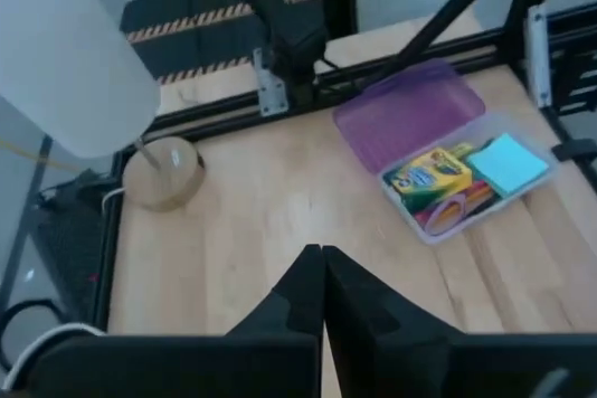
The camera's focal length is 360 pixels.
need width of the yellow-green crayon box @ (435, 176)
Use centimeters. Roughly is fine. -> 10 cm
